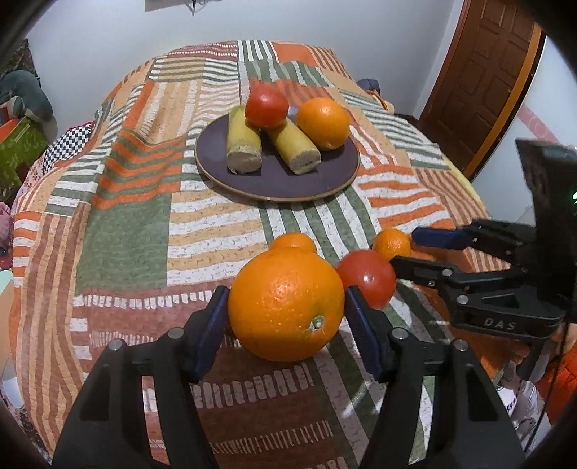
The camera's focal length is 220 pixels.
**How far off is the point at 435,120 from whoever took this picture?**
Roughly 158.8cm.

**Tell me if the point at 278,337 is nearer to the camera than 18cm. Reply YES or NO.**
YES.

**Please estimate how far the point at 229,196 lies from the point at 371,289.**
Roughly 15.0cm.

